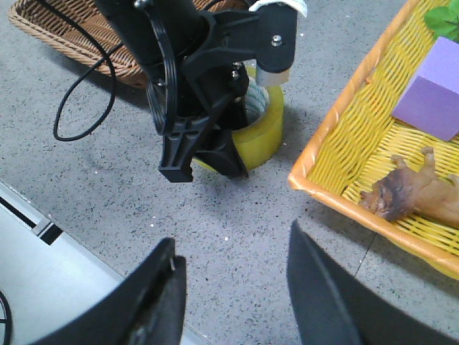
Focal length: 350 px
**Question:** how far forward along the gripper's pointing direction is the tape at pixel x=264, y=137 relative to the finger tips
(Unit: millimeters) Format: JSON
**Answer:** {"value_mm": 224}

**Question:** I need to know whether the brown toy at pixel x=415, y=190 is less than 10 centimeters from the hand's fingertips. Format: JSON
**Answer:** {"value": false}

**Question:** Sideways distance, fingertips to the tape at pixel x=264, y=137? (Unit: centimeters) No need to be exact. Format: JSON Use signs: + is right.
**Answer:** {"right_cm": 3}

